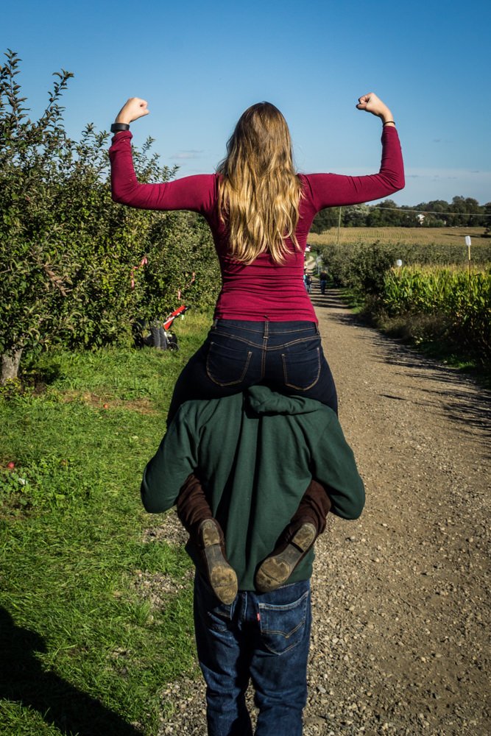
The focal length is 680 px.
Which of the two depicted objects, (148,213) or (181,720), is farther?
(148,213)

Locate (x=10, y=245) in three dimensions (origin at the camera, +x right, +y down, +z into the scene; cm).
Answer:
(-214, -112, 620)

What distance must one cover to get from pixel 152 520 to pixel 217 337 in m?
3.43

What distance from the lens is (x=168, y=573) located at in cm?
417

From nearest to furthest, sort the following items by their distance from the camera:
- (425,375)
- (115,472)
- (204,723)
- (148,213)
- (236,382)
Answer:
(236,382) < (204,723) < (115,472) < (148,213) < (425,375)

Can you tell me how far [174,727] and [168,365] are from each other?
8.35 metres

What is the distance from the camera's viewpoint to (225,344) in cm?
180

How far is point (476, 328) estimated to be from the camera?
15.1 metres

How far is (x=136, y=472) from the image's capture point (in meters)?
5.87

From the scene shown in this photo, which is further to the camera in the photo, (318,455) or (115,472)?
(115,472)

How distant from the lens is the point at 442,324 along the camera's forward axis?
17906mm

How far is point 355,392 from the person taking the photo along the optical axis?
10.9 meters

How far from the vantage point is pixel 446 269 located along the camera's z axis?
22.6 metres

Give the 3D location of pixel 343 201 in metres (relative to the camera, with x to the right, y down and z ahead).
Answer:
(0.30, -0.50, 2.05)

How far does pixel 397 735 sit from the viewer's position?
9.48ft

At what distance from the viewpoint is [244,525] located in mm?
1856

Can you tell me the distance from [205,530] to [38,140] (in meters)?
5.58

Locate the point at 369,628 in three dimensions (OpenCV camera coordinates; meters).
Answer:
(0.68, 1.44, 3.76)

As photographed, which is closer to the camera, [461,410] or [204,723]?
[204,723]

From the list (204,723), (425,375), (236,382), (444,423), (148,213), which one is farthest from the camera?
(425,375)

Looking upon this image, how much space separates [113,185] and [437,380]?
37.2 feet

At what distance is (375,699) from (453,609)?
108 cm

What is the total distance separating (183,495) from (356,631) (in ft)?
7.38
